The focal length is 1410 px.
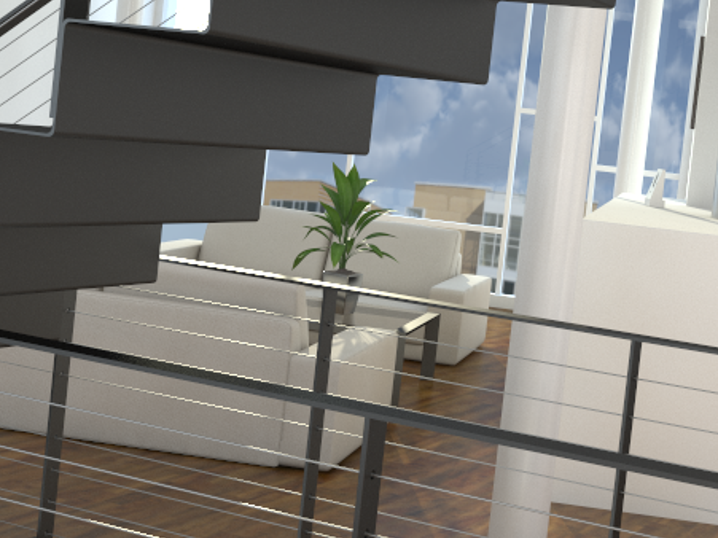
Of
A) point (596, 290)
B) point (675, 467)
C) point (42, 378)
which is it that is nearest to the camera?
point (675, 467)

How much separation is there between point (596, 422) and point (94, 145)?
2081 millimetres

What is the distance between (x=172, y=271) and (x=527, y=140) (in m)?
4.51

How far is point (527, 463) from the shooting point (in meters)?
3.47

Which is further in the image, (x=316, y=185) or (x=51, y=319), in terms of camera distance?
(x=316, y=185)

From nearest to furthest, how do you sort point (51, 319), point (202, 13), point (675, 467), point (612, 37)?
point (675, 467) < point (51, 319) < point (612, 37) < point (202, 13)

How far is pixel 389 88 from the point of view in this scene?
28.6ft

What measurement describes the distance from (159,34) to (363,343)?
255cm

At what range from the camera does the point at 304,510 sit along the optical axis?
3.08m

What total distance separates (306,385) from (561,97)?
1331 millimetres

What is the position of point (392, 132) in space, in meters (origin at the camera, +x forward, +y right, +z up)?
(8.73, 0.21, 0.84)

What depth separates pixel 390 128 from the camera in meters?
8.73

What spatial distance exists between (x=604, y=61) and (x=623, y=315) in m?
4.55

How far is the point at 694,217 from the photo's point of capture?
4978 millimetres

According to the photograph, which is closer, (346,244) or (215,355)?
(215,355)

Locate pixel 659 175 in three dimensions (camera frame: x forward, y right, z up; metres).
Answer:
(5.47, 1.18, 0.37)

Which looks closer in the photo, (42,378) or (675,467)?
(675,467)

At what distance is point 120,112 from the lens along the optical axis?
2.20 m

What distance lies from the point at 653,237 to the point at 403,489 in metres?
1.04

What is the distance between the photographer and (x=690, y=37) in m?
8.26

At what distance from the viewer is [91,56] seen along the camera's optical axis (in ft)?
6.98

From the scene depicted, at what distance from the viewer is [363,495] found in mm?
1794

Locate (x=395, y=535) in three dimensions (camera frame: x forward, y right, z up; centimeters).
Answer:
(372, 10, -69)
